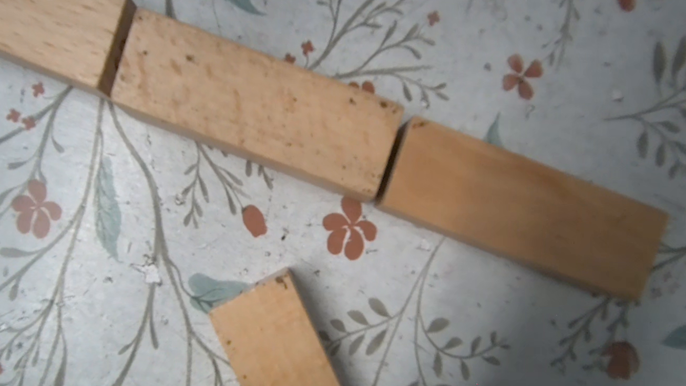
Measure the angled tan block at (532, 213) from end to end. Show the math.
Real span ≈ 7.6 cm
Edges: (395, 161), (653, 260)
Span in pixels = √((653 − 395)² + (260 − 161)²) = 276 px
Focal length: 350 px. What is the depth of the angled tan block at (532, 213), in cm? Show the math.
Distance from the camera = focal length × real span / span in pixels = 350 × 7.6 / 276 = 9.6 cm
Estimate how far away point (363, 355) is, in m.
0.111
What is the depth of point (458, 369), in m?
0.111
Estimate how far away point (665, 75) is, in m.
0.109
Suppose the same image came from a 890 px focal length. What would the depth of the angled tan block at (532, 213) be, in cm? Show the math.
Distance from the camera = focal length × real span / span in pixels = 890 × 7.6 / 276 = 24.5 cm
